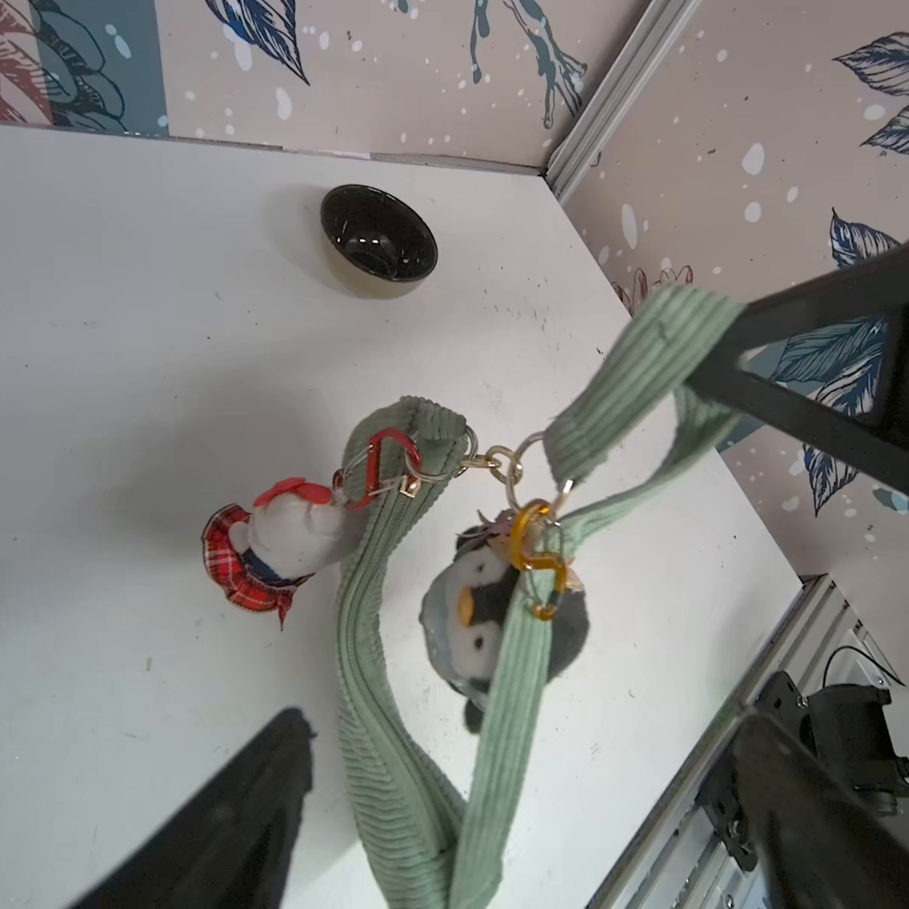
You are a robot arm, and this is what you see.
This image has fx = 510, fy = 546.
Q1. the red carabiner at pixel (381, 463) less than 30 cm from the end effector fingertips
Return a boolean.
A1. true

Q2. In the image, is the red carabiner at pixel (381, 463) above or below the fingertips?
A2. above

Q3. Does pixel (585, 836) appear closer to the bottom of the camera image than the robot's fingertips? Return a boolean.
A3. true

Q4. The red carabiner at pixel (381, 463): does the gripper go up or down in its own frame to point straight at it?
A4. down

